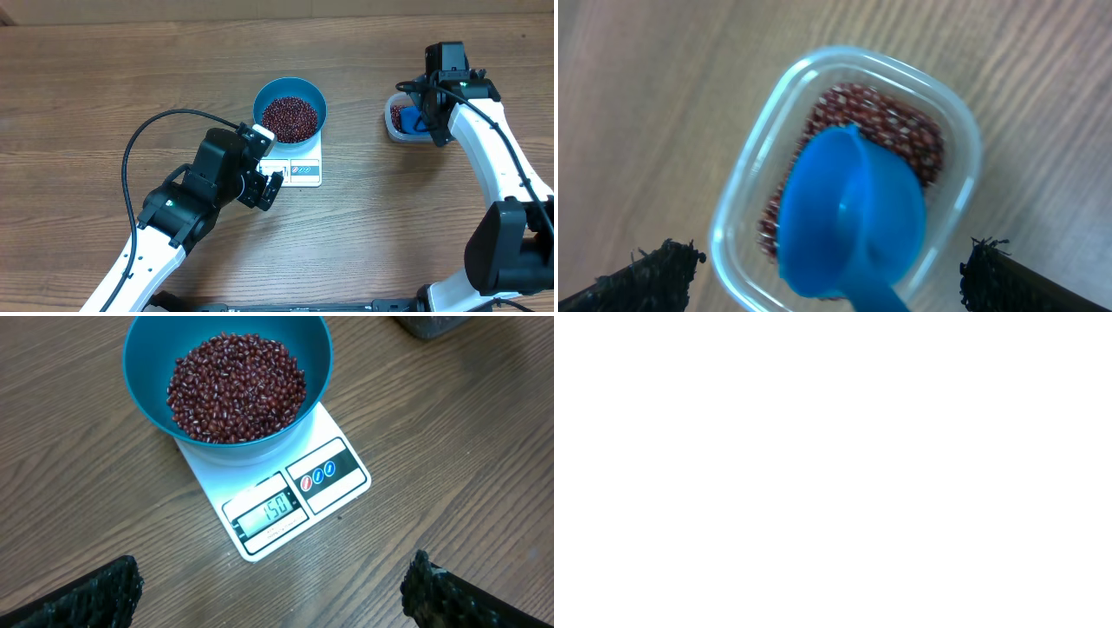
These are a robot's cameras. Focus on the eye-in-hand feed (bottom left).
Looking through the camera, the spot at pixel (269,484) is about 27.9 cm away.
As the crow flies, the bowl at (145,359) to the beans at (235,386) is 8.0 cm.
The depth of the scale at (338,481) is 28.6 cm.
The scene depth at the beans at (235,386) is 27.0 cm.
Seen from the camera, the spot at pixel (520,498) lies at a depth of 30.5 cm.
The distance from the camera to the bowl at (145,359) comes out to 24.2 cm.
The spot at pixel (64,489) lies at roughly 29.0 cm from the camera.
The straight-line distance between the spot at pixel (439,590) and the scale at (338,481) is 20.7 cm.
